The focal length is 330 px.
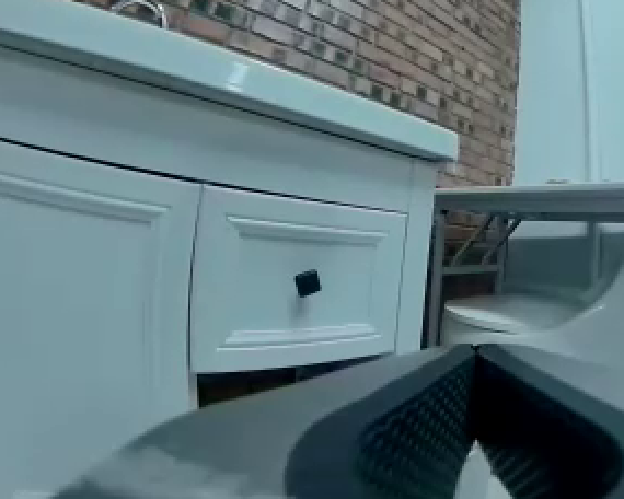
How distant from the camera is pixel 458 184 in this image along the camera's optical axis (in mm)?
1084

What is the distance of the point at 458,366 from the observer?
94 mm

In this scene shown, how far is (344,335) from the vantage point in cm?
49.6

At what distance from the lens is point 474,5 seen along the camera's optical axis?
0.986 m

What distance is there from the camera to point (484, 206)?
74.6 centimetres

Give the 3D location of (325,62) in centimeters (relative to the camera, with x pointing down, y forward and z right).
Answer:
(-52.0, 86.9, 0.5)

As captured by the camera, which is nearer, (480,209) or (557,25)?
(480,209)

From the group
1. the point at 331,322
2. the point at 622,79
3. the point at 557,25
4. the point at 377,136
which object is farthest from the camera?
the point at 557,25

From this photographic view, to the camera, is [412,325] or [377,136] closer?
[377,136]

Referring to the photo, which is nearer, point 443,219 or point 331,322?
point 331,322

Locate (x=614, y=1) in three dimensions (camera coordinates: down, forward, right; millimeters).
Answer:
(-939, 650, 1065)

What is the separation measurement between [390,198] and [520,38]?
1315 millimetres

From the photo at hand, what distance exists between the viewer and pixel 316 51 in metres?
0.856

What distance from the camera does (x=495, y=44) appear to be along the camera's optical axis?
3.447 feet

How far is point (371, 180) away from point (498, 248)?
0.830 metres

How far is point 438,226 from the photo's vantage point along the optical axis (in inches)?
35.96

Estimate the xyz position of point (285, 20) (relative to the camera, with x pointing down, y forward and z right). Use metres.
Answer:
(-0.606, 0.814, -0.117)

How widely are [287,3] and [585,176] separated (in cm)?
115.0

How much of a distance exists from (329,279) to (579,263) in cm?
95.5

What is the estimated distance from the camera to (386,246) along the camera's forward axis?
19.52 inches

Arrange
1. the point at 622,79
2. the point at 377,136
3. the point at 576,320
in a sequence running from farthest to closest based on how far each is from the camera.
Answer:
the point at 622,79 → the point at 576,320 → the point at 377,136

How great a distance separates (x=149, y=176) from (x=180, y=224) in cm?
6.2

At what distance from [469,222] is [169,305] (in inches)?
36.70
